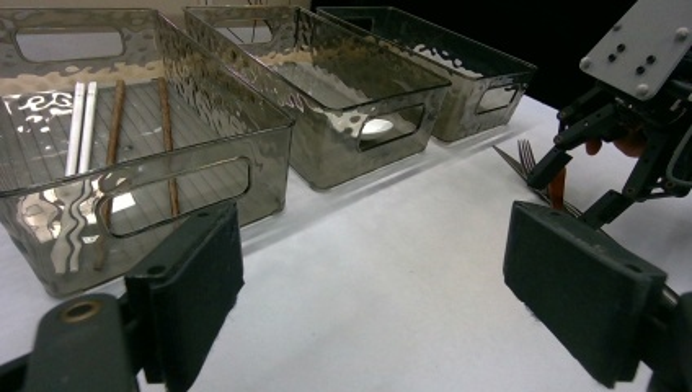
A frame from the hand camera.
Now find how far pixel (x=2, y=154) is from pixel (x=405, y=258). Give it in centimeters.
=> 31.5
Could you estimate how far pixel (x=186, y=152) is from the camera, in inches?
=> 7.3
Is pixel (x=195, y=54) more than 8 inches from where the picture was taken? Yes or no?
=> yes
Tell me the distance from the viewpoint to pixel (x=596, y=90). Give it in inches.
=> 11.4
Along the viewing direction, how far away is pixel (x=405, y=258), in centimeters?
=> 25.8
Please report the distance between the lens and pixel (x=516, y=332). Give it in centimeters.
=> 22.5
